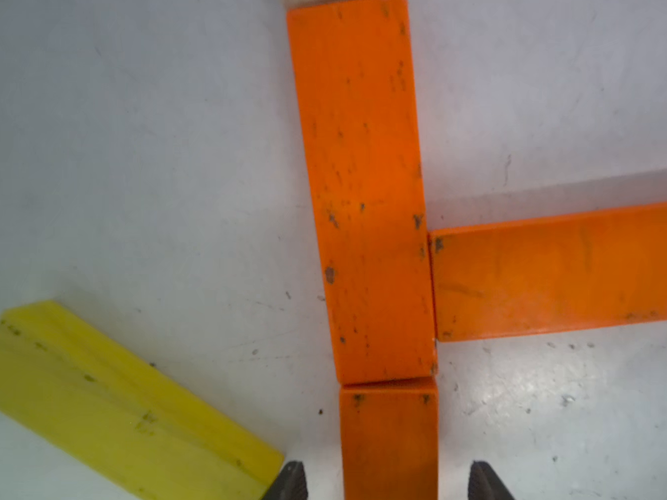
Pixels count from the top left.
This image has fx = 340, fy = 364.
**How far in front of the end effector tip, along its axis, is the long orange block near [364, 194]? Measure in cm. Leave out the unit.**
2.0

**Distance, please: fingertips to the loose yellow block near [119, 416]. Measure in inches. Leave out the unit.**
2.9

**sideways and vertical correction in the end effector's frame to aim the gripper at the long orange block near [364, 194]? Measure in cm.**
0.4 left, then 7.0 up

